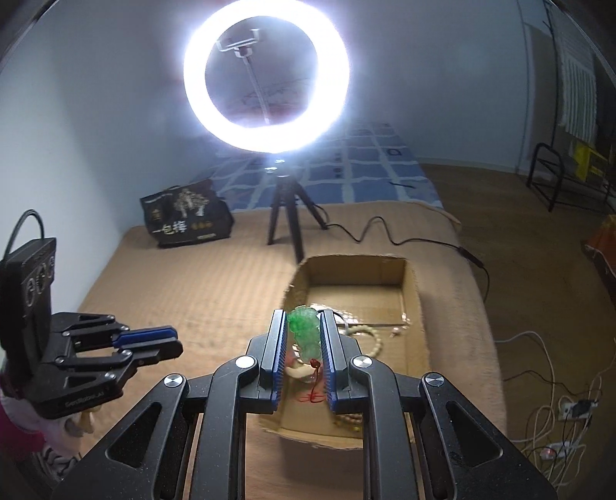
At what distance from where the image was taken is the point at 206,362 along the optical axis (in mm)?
324

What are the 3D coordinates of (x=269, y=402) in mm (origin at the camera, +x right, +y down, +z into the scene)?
(-11, 48, 66)

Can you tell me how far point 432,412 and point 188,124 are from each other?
129.4cm

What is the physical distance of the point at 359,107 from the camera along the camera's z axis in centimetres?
128.5

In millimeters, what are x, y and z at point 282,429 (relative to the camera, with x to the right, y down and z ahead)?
(-25, 213, 233)

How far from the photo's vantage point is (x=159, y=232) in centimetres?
54.3

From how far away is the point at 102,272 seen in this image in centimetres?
55.5

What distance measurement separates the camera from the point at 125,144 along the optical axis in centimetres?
61.6

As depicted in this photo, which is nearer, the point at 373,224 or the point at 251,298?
the point at 251,298

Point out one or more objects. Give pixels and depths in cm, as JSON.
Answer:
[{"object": "cardboard box", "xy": [414, 308], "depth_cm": 28.5}]

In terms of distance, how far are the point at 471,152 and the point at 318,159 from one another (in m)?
1.286

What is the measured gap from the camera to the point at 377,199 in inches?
23.31

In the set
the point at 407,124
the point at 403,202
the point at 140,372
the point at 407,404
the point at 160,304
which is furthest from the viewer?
the point at 407,124

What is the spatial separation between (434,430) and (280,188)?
1.302 feet

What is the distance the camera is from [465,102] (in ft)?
3.466

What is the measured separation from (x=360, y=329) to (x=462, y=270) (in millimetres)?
236

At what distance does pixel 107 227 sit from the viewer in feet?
1.936

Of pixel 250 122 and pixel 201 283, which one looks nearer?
pixel 250 122
